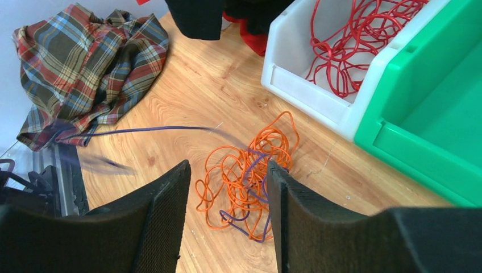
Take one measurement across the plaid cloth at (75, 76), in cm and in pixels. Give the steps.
Actual span ≈ 25.7 cm
Endpoints: (21, 78), (159, 73)
Apparent span = sqrt((159 - 21)^2 + (78 - 73)^2) = 138 px
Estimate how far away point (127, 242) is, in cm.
5.0
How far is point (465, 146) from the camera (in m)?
0.185
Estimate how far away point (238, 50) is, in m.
0.375
